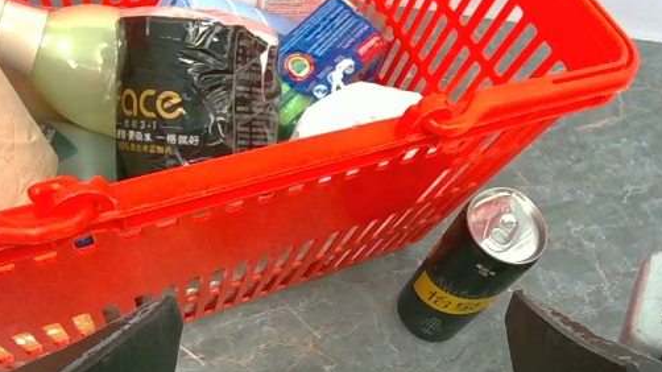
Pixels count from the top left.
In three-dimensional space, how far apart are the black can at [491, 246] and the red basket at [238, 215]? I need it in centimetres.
16 centimeters
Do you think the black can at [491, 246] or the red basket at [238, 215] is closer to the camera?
the red basket
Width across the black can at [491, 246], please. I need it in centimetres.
5 centimeters
